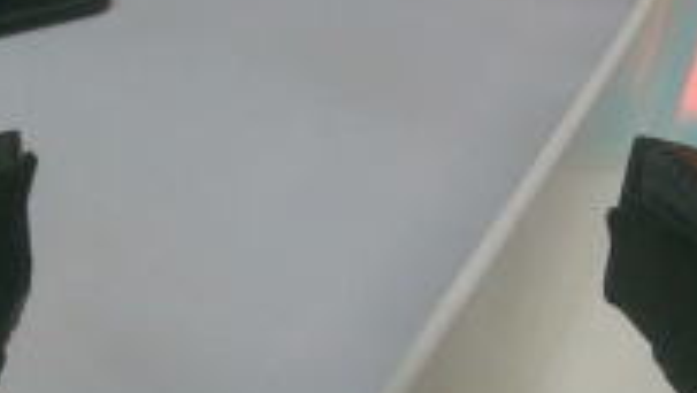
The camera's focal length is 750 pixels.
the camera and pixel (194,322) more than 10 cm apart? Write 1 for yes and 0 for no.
1
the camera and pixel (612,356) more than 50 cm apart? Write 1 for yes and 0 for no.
0
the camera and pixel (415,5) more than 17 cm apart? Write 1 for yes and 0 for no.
1
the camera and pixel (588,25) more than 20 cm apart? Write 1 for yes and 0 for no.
1
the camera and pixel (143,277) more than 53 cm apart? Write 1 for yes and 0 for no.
0
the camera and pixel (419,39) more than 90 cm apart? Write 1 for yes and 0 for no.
0
